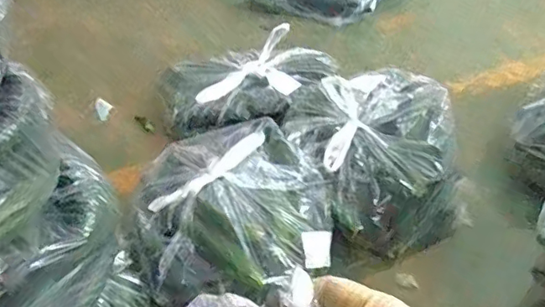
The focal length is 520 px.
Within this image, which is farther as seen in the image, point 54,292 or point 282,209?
point 282,209

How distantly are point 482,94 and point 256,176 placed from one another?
60.8 cm

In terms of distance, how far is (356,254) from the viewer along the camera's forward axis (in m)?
0.82

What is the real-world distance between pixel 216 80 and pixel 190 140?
185mm

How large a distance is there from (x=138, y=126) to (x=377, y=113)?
563 mm

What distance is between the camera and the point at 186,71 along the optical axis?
107.2 centimetres

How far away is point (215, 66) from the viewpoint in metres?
1.09

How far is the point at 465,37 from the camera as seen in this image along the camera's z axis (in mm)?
1357

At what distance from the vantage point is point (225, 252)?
2.366 ft

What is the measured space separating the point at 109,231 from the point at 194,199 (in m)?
0.15

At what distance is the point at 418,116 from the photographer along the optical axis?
0.84 metres

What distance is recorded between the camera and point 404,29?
136.9cm

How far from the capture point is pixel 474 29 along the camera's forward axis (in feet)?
4.50

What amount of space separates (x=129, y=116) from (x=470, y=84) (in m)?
0.77

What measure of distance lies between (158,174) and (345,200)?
312mm

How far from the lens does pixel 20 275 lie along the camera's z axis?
542 mm

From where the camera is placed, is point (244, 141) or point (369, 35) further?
point (369, 35)

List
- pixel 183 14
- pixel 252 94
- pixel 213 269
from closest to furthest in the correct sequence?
pixel 213 269, pixel 252 94, pixel 183 14

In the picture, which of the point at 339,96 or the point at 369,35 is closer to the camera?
the point at 339,96

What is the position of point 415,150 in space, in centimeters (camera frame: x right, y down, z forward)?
(22.3, -0.5, 81.4)

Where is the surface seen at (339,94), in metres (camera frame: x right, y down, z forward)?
(0.117, -0.104, 0.914)

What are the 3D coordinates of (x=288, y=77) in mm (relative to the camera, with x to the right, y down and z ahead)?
(32, -158, 1083)

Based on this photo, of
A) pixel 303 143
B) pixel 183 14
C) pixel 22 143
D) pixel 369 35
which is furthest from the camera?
pixel 183 14
